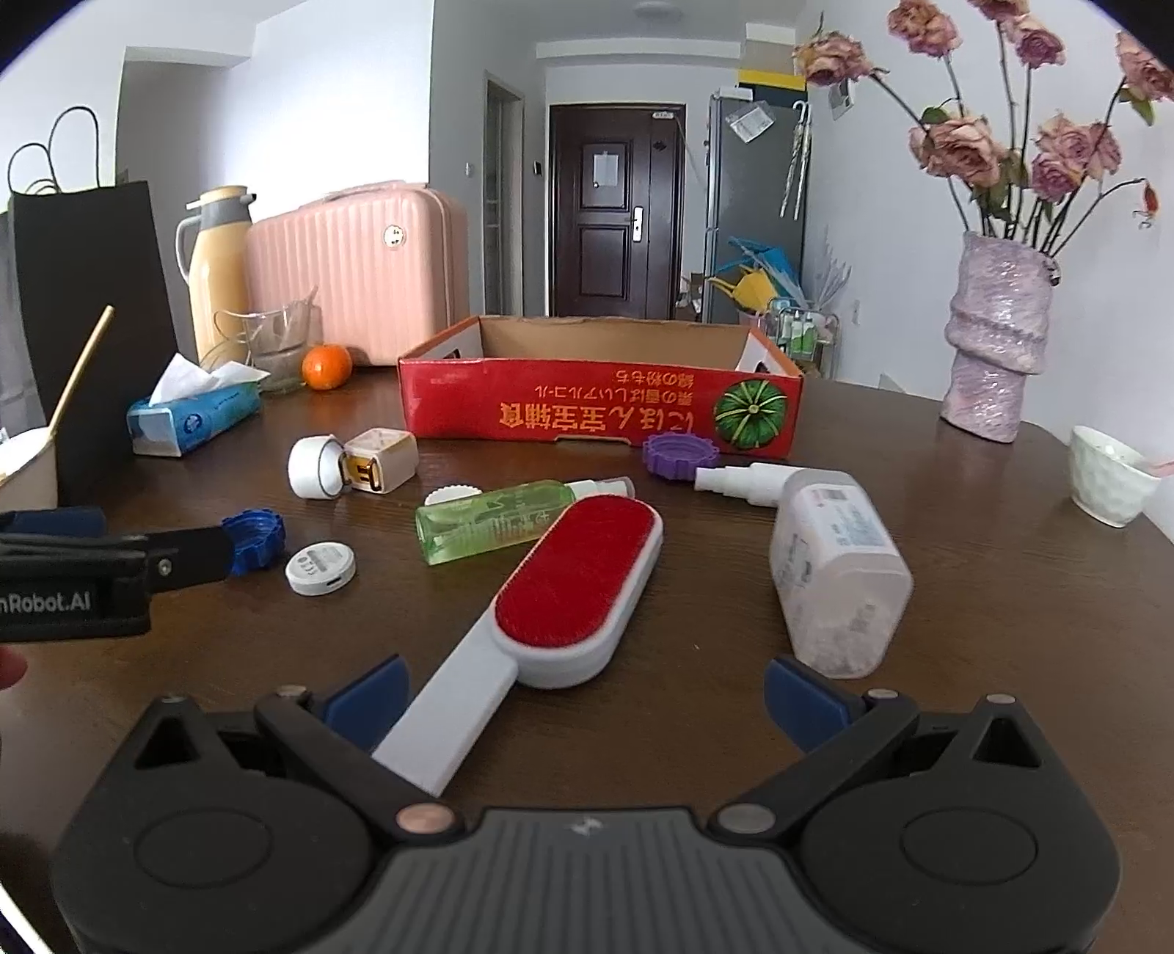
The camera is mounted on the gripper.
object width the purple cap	5.4 centimetres
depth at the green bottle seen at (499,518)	29.4 centimetres
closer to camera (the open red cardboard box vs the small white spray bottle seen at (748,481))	The small white spray bottle
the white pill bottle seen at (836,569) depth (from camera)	19.5 centimetres
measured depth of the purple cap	37.5 centimetres
